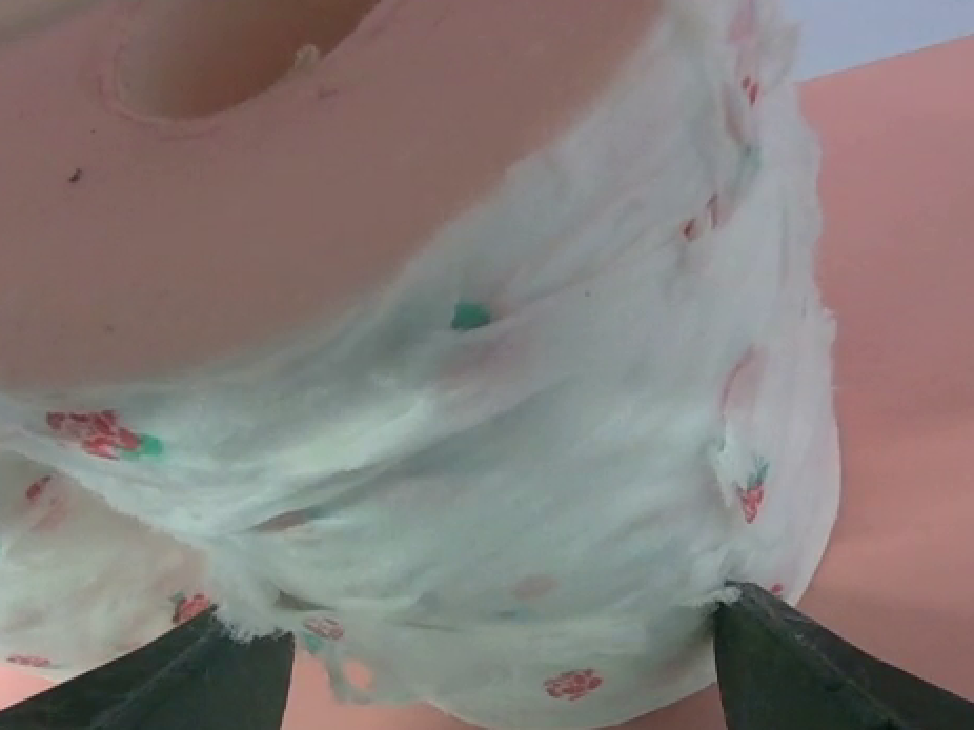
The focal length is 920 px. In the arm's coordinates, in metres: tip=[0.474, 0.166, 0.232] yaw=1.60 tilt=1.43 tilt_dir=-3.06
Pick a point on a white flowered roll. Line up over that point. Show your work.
White flowered roll: pixel (333, 388)
Where the gripper would land: (502, 600)
Error right in the image ≈ 0.012 m, after correcting for the viewing angle (in raw pixels, the point is left of the landing spot)
Error up in the image ≈ -0.011 m, after correcting for the viewing angle (in raw pixels, the point is above the landing spot)
Image right, in the arm's axes = (cos(yaw), sin(yaw)) = (cos(1.60), sin(1.60)) = (-0.029, 1.000)
Image up, in the arm's axes = (-sin(yaw), cos(yaw)) = (-1.000, -0.029)
Move = error right × image right + error up × image up = 0.012 × (-0.029, 1.000) + (-0.011) × (-1.000, -0.029) = (0.011, 0.012) m
Goal = tip + move = (0.474, 0.166) + (0.011, 0.012) = (0.485, 0.178) m
Distance to move = √(0.011² + 0.012²) = 0.016 m
Already lined up (within 0.02 m)? 0.016 < 0.02, so yes
